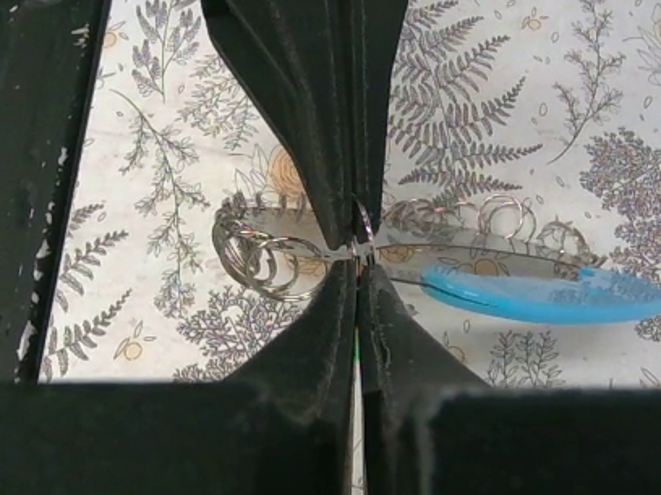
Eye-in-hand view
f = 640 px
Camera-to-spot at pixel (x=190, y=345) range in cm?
27.9 cm.
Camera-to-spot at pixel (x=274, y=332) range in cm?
28.2 cm.
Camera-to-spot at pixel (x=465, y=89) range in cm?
33.0 cm.
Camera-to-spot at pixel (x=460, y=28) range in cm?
34.5 cm.
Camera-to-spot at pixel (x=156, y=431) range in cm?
3.4 cm.
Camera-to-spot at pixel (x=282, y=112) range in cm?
17.2 cm.
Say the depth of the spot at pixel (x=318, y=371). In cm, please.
Looks like 8.6 cm.
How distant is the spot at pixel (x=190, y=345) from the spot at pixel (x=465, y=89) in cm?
I'd say 18.9 cm.
